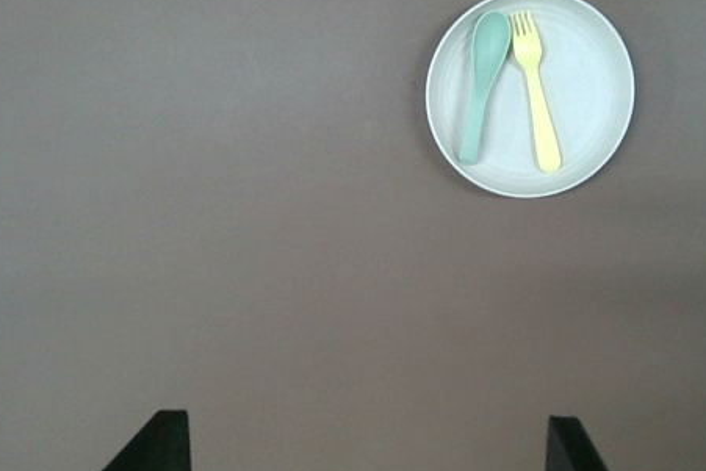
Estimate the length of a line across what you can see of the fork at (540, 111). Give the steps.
Real size ≈ 16.0 cm
Edges: (520, 11), (552, 171)
Size in pixels = √((552 − 520)² + (171 − 11)²) = 163 px
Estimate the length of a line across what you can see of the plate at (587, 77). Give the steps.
Real size ≈ 20.3 cm
Edges: (426, 92), (633, 92)
Size in pixels = 633 − 426 = 207 px
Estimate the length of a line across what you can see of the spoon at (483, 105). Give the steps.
Real size ≈ 14.3 cm
Edges: (478, 157), (494, 11)
Size in pixels = √((494 − 478)² + (157 − 11)²) = 147 px
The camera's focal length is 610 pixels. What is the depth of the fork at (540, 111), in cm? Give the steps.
Distance = focal length × real size / size in pixels = 610 × 16.0 / 163 = 59.9 cm
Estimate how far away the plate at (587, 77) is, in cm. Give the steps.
Distance = focal length × real size / size in pixels = 610 × 20.3 / 207 = 59.8 cm
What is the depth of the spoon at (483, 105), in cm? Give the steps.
Distance = focal length × real size / size in pixels = 610 × 14.3 / 147 = 59.3 cm
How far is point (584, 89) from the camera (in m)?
0.604
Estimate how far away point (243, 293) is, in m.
0.671
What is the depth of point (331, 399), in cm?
68.2
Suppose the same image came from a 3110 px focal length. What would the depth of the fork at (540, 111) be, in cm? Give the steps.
Distance = focal length × real size / size in pixels = 3110 × 16.0 / 163 = 305.3 cm
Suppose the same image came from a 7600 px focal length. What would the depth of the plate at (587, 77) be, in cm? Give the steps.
Distance = focal length × real size / size in pixels = 7600 × 20.3 / 207 = 745.3 cm
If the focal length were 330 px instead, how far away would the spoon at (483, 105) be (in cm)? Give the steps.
Distance = focal length × real size / size in pixels = 330 × 14.3 / 147 = 32.1 cm
